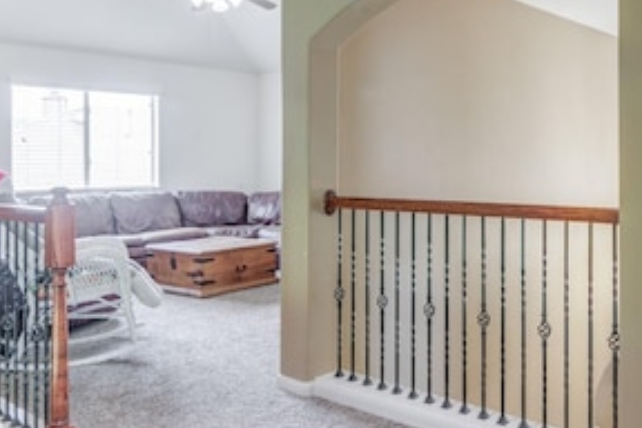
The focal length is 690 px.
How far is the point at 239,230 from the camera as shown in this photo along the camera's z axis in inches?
325

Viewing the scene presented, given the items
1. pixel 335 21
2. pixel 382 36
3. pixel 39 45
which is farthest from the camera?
pixel 39 45

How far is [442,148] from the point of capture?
15.4 feet

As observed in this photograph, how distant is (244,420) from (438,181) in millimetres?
2096

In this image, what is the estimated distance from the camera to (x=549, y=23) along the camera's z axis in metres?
5.32

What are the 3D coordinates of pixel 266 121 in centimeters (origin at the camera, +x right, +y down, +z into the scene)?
(-67, -127, 962)

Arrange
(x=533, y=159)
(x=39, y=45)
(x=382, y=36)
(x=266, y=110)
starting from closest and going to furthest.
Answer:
(x=382, y=36) < (x=533, y=159) < (x=39, y=45) < (x=266, y=110)

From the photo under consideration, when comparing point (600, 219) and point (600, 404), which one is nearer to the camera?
point (600, 219)

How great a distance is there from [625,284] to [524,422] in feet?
2.70

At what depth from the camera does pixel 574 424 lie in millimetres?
5148

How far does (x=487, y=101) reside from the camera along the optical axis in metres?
4.90

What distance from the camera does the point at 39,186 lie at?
26.1 feet

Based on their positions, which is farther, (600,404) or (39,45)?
(39,45)

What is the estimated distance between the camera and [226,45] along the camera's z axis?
8.91m

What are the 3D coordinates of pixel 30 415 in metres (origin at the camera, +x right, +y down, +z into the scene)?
(-1.16, 0.82, 3.31)

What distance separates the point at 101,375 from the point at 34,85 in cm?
461

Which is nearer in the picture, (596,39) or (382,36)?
(382,36)

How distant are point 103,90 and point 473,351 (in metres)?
5.44

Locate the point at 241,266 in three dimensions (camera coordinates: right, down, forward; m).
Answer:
(-0.65, 0.45, 6.61)

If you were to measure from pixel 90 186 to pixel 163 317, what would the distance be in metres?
3.34

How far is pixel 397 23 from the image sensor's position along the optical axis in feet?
14.6

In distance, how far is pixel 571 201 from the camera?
555 centimetres

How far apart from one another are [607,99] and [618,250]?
388 cm
